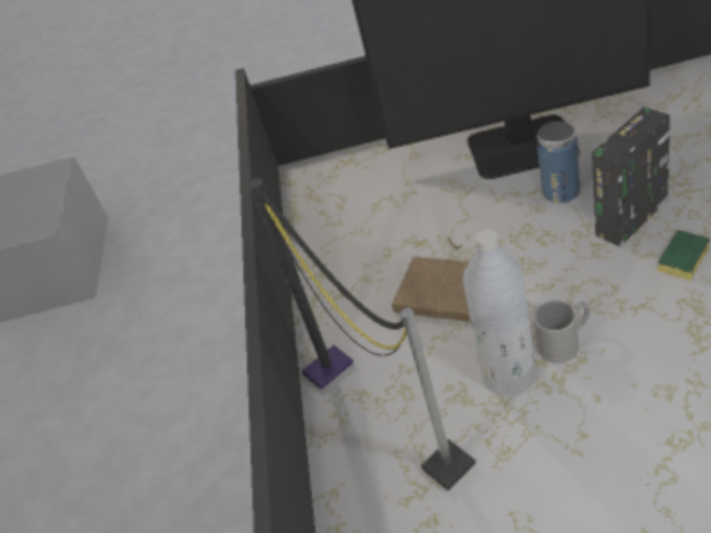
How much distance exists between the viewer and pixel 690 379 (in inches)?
50.52

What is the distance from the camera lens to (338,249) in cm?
169.2

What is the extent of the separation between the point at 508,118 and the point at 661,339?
1.990 ft

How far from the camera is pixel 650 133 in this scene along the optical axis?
1420 millimetres

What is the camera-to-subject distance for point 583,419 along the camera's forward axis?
1.279m

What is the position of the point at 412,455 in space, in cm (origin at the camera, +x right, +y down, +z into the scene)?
(9.0, 29.3, 130.6)

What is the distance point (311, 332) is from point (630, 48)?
875 millimetres

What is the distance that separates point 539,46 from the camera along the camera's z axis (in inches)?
64.06

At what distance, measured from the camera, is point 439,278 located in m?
1.536

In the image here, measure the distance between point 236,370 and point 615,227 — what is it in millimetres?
1556

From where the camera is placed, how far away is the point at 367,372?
4.745ft

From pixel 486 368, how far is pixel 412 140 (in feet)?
2.016

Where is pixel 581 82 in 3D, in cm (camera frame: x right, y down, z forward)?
(46.8, -38.1, 169.3)

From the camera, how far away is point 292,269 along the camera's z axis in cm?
129.6
